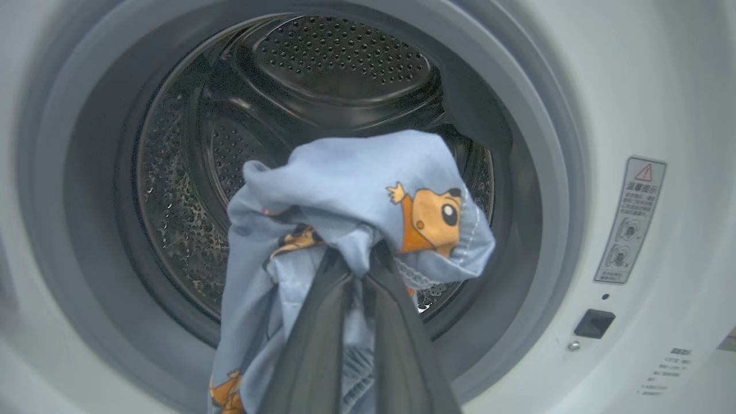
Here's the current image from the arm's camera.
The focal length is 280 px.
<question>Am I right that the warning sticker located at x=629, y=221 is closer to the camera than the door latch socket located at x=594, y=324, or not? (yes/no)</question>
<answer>Yes</answer>
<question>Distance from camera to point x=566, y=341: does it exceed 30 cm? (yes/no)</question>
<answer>No</answer>
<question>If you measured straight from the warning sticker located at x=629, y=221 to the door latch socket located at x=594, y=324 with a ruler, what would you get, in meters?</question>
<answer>0.078 m</answer>
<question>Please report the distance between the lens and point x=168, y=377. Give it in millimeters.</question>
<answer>208 mm</answer>
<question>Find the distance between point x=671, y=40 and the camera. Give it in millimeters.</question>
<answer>126 mm</answer>
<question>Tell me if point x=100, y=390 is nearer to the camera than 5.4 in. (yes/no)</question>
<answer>No</answer>
